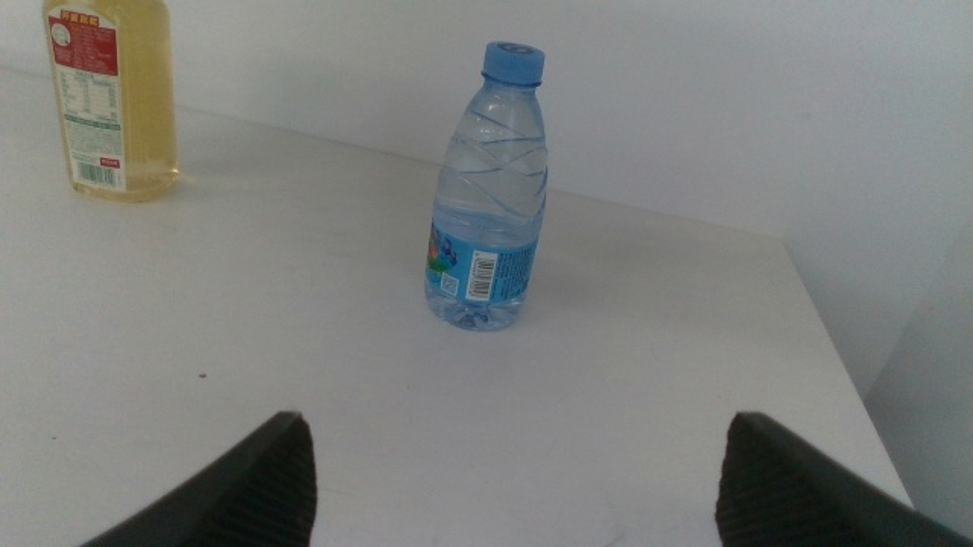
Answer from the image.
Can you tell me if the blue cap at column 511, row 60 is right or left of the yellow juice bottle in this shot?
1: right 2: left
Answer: 1
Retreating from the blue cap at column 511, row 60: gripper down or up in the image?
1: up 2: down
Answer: 2
